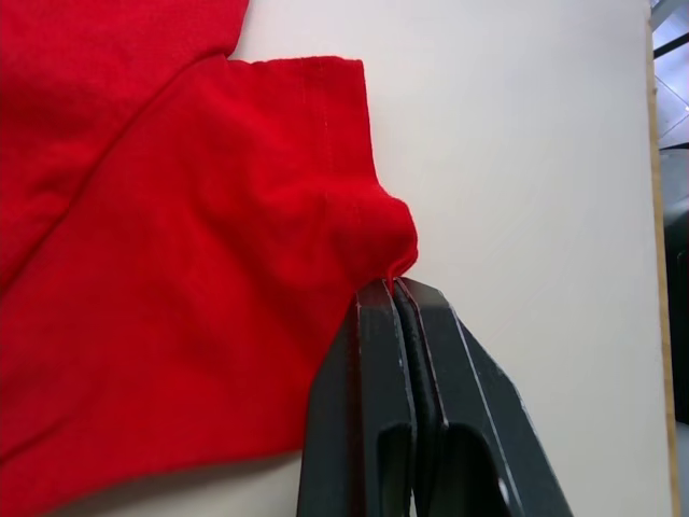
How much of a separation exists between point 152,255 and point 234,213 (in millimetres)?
22

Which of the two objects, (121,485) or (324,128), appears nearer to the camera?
(121,485)

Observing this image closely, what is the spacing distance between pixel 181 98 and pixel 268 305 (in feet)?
0.218

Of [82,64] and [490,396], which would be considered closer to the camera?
[490,396]

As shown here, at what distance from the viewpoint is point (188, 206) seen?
111mm

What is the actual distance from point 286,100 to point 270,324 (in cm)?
6.9

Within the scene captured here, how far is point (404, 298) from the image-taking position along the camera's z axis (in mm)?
79

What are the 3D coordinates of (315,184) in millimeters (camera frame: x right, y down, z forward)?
(-8, -19, 113)

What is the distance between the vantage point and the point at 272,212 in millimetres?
107

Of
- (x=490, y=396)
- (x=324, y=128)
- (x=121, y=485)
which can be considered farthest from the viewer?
(x=324, y=128)

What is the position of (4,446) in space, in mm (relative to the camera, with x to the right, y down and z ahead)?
(-68, 38, 83)

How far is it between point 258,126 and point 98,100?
0.145 feet

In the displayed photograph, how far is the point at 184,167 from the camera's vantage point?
11.5 centimetres

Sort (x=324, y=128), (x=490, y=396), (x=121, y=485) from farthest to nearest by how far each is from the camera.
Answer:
1. (x=324, y=128)
2. (x=121, y=485)
3. (x=490, y=396)

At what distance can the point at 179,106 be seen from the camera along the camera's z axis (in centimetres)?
12.0

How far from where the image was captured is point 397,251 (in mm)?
100

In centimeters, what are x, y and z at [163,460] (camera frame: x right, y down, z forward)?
(-3.7, 4.2, 8.6)

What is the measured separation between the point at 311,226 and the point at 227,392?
4.3 centimetres

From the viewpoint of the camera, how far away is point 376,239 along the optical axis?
100 millimetres

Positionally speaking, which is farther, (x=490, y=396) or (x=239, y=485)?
(x=239, y=485)

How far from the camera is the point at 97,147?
115 millimetres

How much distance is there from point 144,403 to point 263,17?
0.134 m

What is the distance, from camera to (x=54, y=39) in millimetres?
121
